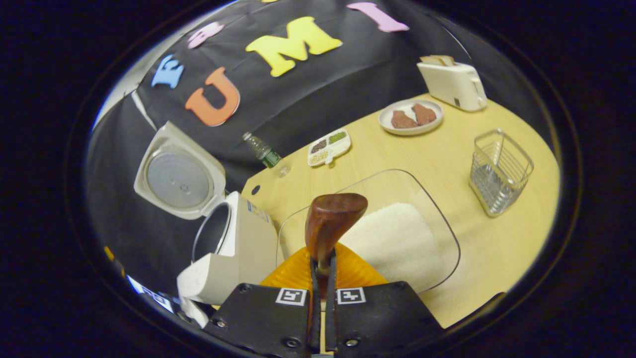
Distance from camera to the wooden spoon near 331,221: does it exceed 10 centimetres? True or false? False.
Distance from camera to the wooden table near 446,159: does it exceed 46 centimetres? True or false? False.
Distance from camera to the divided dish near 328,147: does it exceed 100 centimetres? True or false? False.
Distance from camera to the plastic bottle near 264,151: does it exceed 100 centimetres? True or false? False.
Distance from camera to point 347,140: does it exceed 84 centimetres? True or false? False.
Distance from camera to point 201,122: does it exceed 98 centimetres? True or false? False.
